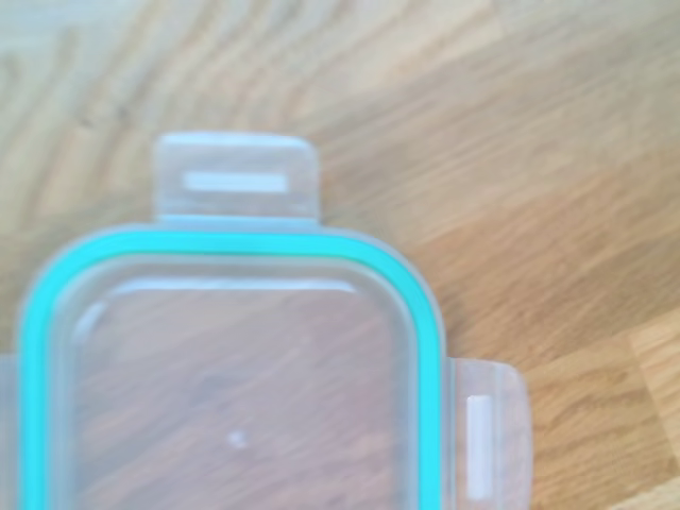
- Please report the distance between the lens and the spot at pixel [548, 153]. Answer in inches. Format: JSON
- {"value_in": 8.3}
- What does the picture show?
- A blurry view of a clear plastic lid with a turquoise seal and locking flaps, lying on a wooden surface.
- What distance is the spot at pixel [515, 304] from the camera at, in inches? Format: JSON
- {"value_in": 8.2}
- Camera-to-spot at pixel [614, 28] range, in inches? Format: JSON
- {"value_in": 8.4}
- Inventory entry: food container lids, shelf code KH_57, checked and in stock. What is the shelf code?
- The shelf code is KH_57.
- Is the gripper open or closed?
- The gripper isn't visible in the photo, so I can't tell.
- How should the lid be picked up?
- Gently, by its rim, without bending the flaps.
